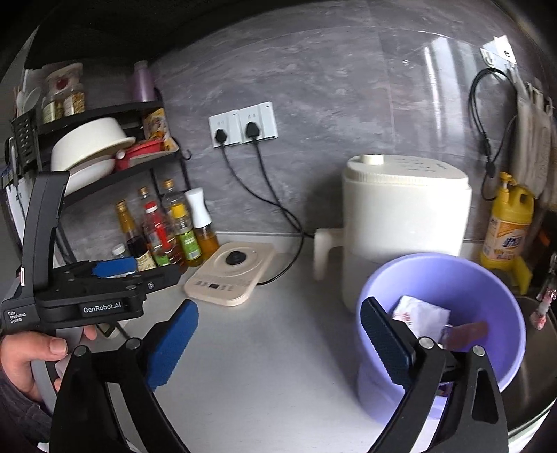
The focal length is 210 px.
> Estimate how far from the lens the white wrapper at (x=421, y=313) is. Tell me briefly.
Depth: 215 millimetres.
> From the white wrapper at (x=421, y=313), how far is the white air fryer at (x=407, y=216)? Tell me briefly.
Estimated: 125 millimetres.
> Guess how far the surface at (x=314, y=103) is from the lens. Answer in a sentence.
It's roughly 388 millimetres from the lens.
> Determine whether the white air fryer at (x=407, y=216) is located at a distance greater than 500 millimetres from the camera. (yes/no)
no
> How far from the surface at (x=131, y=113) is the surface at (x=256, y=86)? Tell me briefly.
351 millimetres or so.
